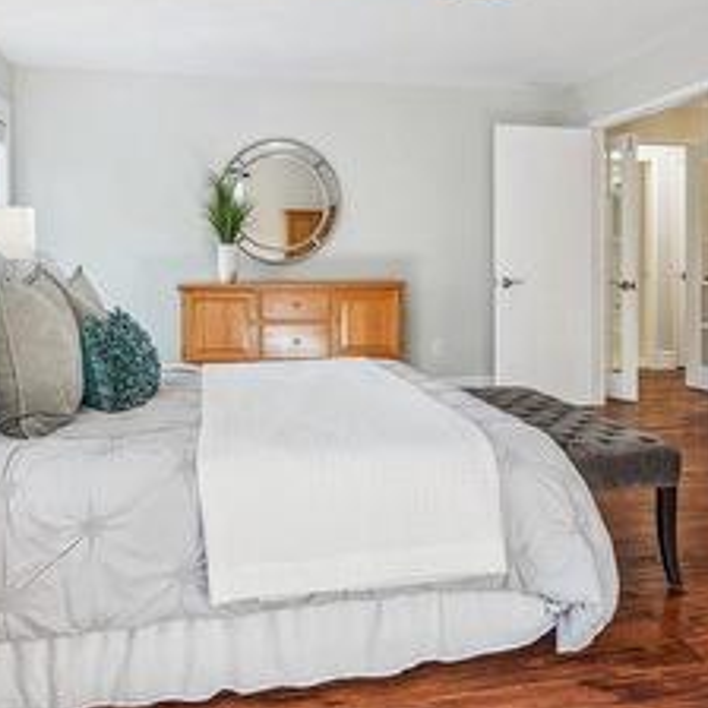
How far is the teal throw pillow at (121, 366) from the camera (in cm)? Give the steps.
Opposite edges: (117, 307), (117, 412)
Physical span: about 34.3 cm
Apparent span = 412 - 307 = 105 px
Focal length: about 790 px
Distance from the camera = focal length * physical span / apparent span = 790 * 34.3 / 105 = 258.1 cm
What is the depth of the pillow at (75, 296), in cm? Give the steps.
Opposite edges: (55, 265), (92, 319)
Physical span: about 23.4 cm
Apparent span = sqrt((92 - 55)^2 + (319 - 265)^2) = 65 px
Distance from the camera = focal length * physical span / apparent span = 790 * 23.4 / 65 = 284.4 cm
